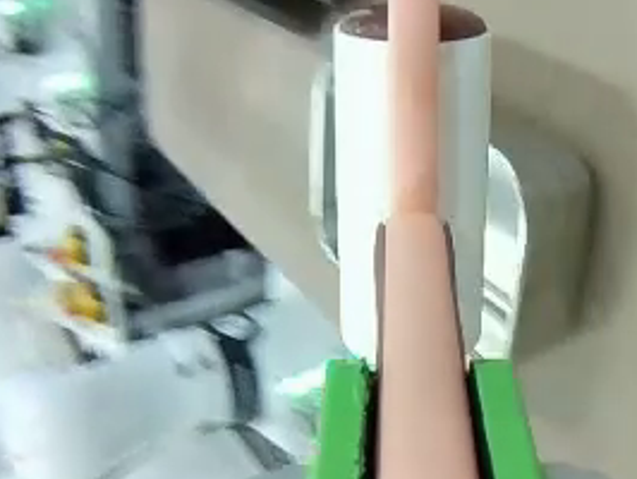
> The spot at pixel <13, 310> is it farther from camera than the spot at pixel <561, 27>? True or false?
true
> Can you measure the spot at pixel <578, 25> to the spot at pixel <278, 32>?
around 320 mm
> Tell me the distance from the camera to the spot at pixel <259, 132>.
around 722 mm
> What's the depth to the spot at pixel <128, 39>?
around 1859 mm
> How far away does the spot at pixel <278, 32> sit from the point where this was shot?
around 657 mm
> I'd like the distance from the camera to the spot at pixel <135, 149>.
around 1982 mm
